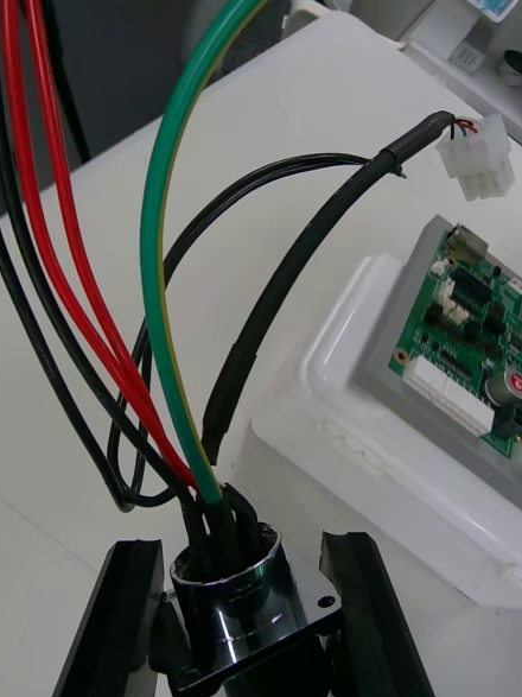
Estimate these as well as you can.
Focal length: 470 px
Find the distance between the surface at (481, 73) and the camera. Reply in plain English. The surface at (481, 73) sits 229.2 cm from the camera.
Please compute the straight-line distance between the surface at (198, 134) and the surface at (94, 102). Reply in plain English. The surface at (198, 134) and the surface at (94, 102) are 120.3 cm apart.
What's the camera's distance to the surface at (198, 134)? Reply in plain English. The z-distance from the camera to the surface at (198, 134) is 47.6 cm.
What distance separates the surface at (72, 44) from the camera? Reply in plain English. Seen from the camera, the surface at (72, 44) lies at a depth of 150.1 cm.
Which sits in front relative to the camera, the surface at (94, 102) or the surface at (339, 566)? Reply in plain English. When the surface at (94, 102) and the surface at (339, 566) are compared by distance to the camera, the closer is the surface at (339, 566).
